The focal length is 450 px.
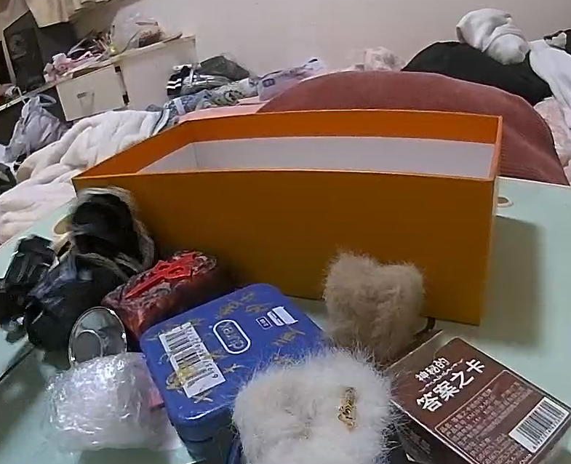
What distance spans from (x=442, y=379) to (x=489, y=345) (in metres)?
0.051

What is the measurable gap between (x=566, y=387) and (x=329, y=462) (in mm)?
119

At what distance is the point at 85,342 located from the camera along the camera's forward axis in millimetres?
185

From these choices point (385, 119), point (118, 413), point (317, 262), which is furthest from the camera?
point (385, 119)

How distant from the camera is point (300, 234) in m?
0.217

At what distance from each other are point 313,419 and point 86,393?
0.329ft

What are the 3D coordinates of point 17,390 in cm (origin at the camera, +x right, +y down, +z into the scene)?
(-14.3, 7.7, 19.4)

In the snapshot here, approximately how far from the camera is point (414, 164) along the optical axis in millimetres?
299

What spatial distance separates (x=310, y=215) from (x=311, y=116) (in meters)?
0.143

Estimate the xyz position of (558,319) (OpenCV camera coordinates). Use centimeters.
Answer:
(13.1, 3.7, 18.3)

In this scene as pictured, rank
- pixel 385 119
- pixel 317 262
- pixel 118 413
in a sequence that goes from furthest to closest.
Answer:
pixel 385 119 > pixel 317 262 > pixel 118 413

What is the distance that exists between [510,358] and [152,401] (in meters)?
0.150

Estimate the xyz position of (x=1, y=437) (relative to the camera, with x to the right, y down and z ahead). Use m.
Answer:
(-0.140, 0.091, 0.166)

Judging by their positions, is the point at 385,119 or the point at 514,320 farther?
the point at 385,119

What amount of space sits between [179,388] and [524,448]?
120mm

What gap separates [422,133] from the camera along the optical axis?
0.289 m

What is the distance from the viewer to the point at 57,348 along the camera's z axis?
0.703ft

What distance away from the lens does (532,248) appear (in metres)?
0.238

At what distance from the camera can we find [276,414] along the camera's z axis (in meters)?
0.105

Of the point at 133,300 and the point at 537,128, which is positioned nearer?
the point at 133,300

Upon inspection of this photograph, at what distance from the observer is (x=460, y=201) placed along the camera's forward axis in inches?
6.73

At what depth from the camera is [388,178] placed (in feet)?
0.598

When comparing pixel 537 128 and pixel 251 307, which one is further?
pixel 537 128
